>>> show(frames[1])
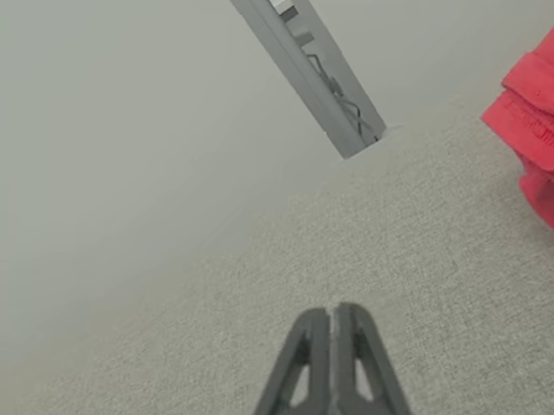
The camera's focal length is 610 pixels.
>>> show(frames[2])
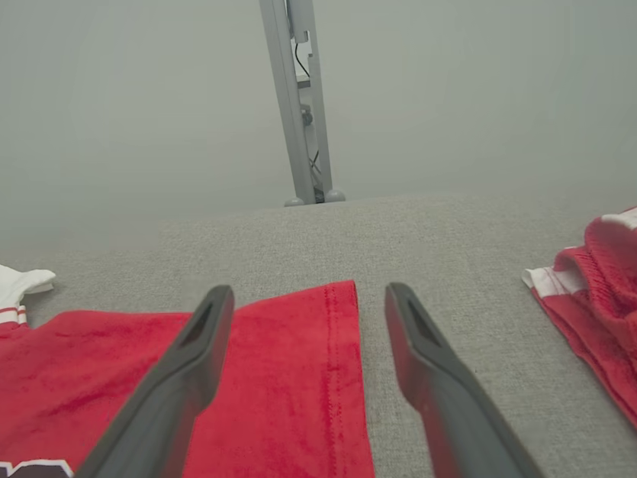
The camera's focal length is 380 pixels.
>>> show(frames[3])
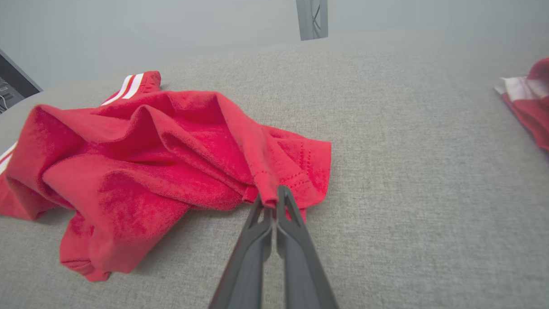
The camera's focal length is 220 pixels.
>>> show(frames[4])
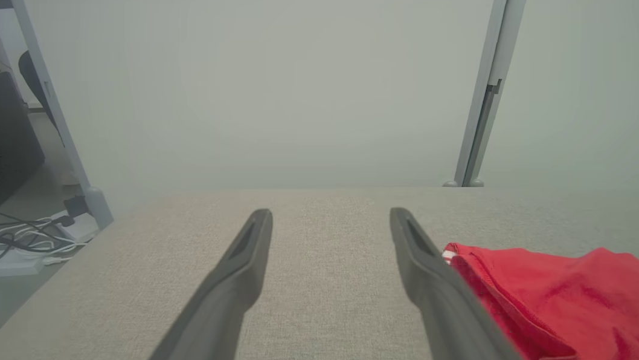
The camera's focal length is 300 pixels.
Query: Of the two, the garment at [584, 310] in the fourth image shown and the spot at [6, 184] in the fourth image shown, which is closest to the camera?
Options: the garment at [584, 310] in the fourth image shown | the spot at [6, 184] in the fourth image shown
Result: the garment at [584, 310] in the fourth image shown
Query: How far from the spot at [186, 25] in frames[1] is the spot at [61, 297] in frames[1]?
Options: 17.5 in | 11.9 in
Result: 17.5 in
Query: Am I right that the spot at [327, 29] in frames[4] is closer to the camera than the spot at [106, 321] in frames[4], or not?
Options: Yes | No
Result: No
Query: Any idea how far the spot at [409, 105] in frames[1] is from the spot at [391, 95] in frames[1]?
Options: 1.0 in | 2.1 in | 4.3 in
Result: 1.0 in
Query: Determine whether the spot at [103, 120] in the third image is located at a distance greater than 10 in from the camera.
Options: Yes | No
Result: No
